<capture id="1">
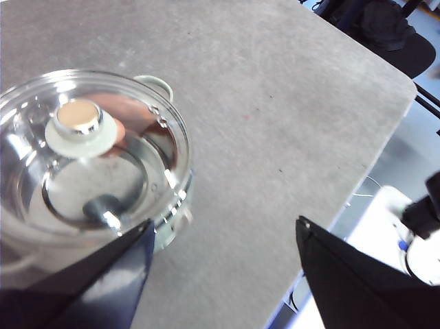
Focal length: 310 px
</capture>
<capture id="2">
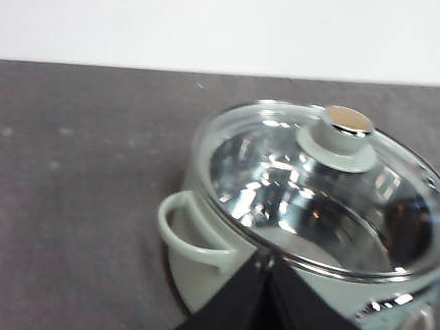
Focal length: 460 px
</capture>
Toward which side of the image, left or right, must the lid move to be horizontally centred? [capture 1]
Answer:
right
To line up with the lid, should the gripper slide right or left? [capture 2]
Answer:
right
